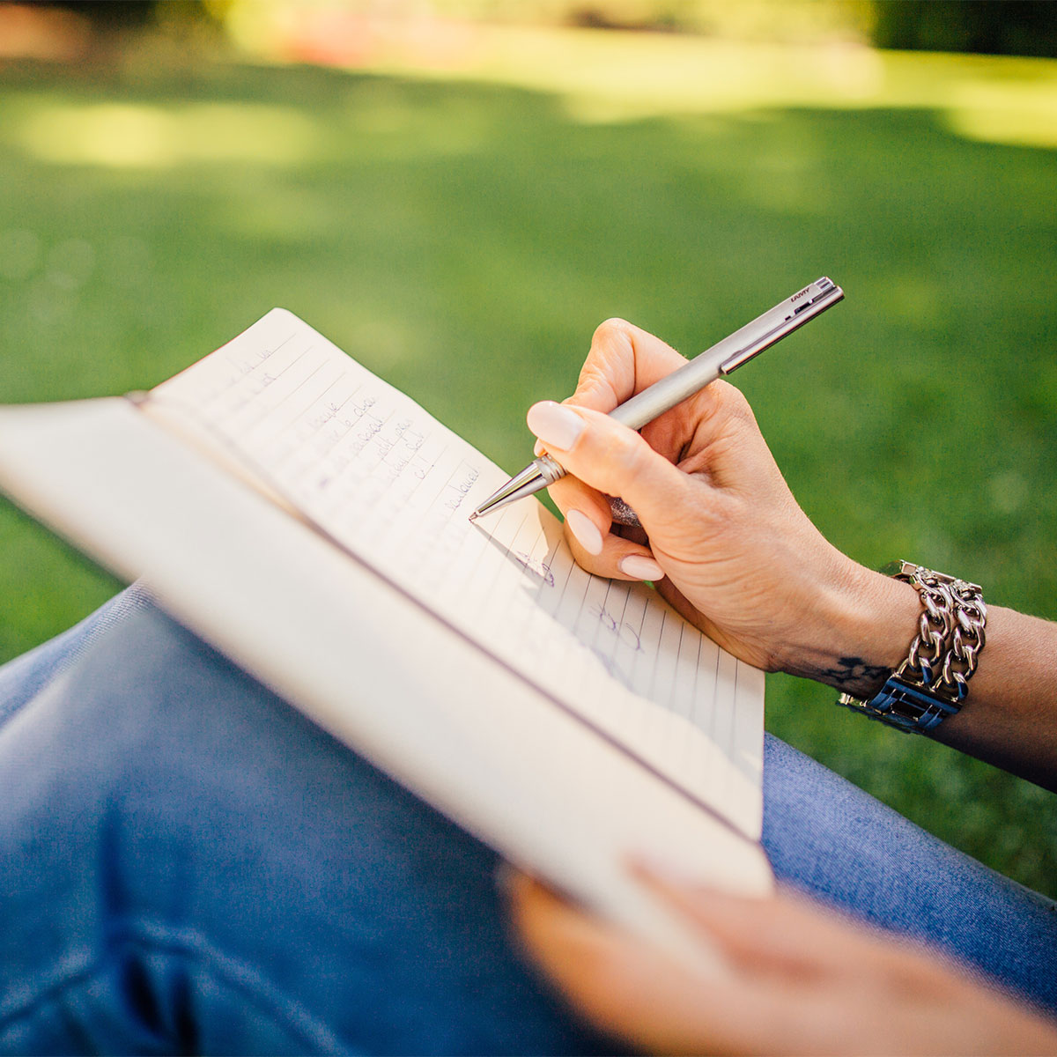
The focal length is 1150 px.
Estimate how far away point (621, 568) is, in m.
0.336
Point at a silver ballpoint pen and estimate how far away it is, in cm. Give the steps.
Position in the image: (685, 380)
Opposite edges: (469, 517), (834, 285)
Apparent size = √((834 − 469)² + (517 − 285)²) = 432 px
Physical size ≈ 13.0 cm
Depth = focal length × physical size ÷ apparent size = 1150 × 13.0 ÷ 432 = 34.6 cm
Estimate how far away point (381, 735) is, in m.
0.231
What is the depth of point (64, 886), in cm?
24.7
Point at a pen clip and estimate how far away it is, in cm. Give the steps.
Position in the image: (788, 322)
Opposite edges: (720, 373), (835, 284)
Apparent size = √((835 − 720)² + (373 − 284)²) = 145 px
Physical size ≈ 4.4 cm
Depth = focal length × physical size ÷ apparent size = 1150 × 4.4 ÷ 145 = 34.9 cm
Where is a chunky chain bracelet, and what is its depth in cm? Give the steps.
Position in the image: (931, 654)
Opposite edges: (902, 728), (961, 580)
Apparent size = √((961 − 902)² + (728 − 580)²) = 159 px
Physical size ≈ 4.6 cm
Depth = focal length × physical size ÷ apparent size = 1150 × 4.6 ÷ 159 = 33.3 cm
